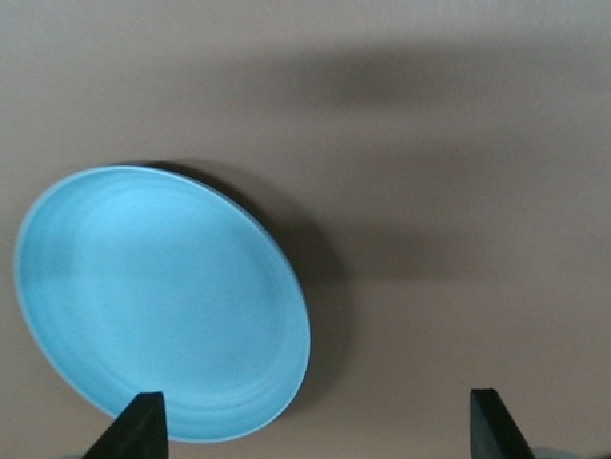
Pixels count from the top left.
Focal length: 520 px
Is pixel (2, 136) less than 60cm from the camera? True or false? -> true
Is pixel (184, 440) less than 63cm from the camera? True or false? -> true
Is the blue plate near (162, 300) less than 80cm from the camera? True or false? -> true
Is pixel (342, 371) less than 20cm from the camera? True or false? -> false
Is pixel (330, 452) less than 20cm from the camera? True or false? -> false
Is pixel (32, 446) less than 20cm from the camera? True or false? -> false
